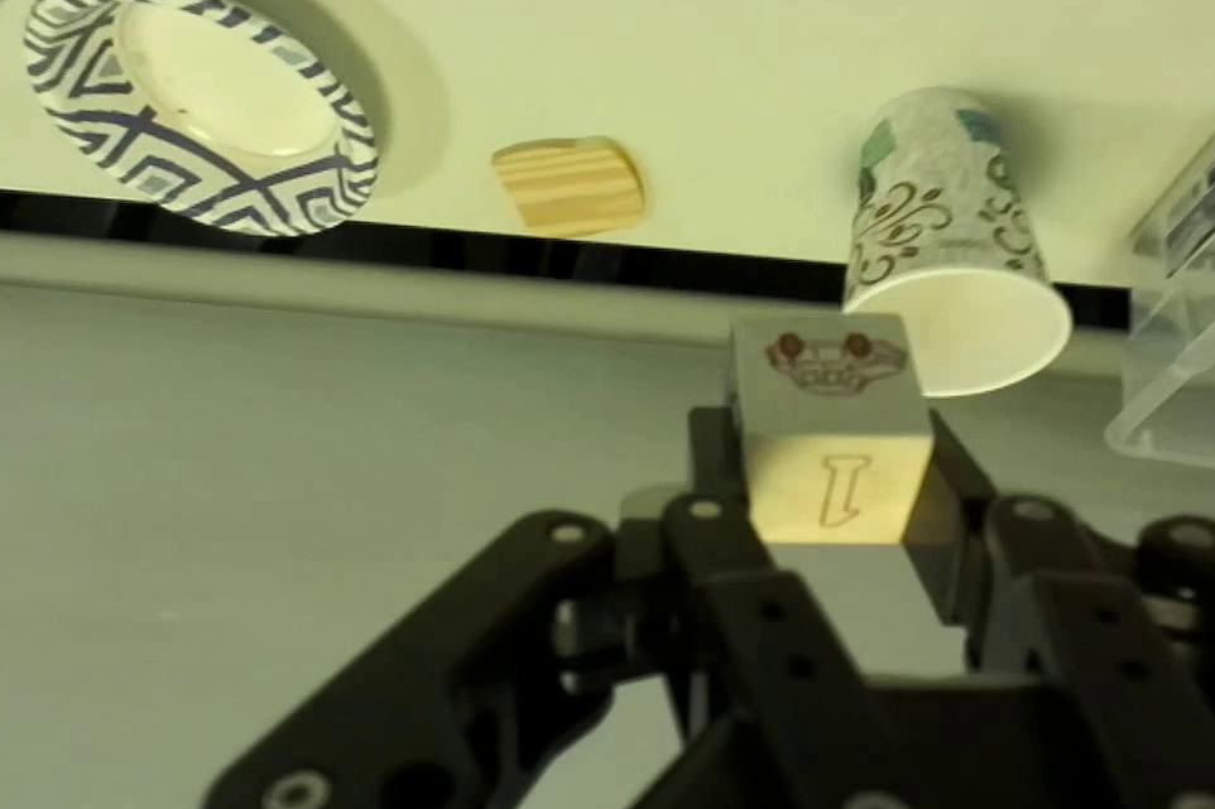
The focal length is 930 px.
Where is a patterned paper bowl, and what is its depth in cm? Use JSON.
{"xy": [220, 91], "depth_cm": 44.5}
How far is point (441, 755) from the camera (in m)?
0.09
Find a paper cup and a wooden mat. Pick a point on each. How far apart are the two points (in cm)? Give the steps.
Paper cup: pixel (941, 201), depth ≈ 35.5 cm
Wooden mat: pixel (571, 188), depth ≈ 47.0 cm
Difference across the image ≈ 15.3 cm
Depth difference = 47.0 − 35.5 = 11.5 cm
Total distance = √(difference across the image² + depth difference²) = √(15.3² + 11.5²) = 19.1 cm
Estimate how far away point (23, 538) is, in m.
0.49
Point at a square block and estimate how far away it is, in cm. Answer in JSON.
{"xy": [834, 427], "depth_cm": 14.4}
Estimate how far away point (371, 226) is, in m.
0.56
